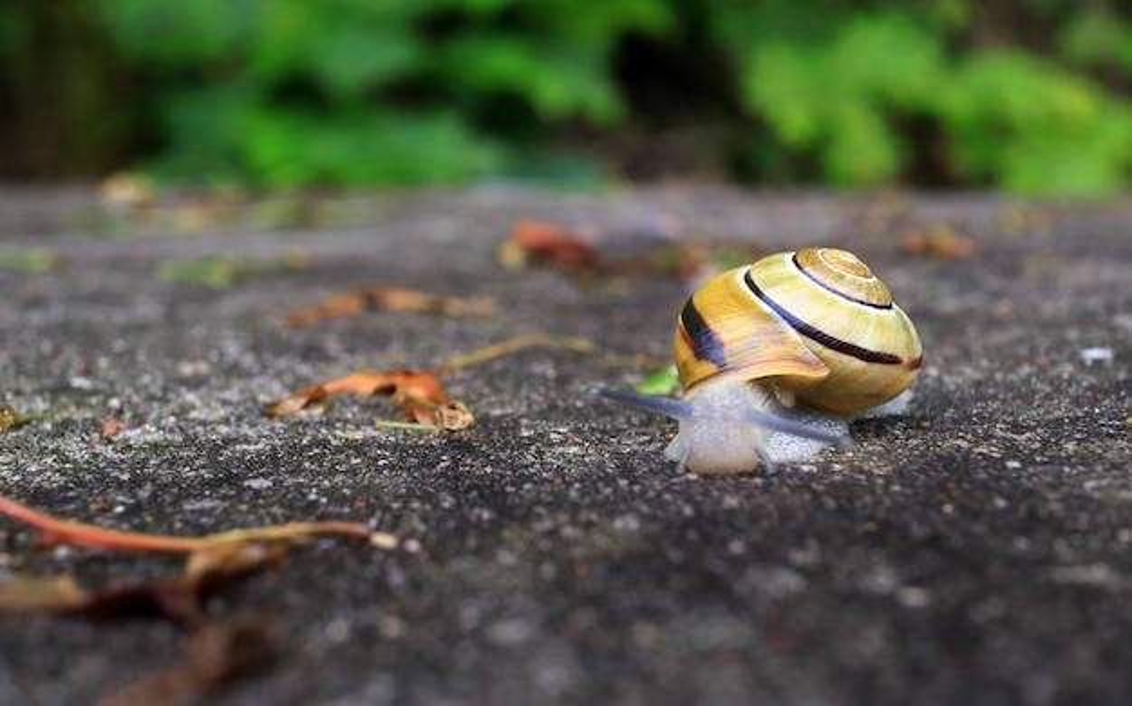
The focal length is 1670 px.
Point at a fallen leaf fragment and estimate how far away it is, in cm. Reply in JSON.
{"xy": [416, 384], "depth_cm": 16.4}
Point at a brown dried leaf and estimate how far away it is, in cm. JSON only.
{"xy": [369, 384], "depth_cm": 16.5}
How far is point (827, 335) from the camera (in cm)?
14.4
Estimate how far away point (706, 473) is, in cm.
13.9
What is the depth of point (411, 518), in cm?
13.0
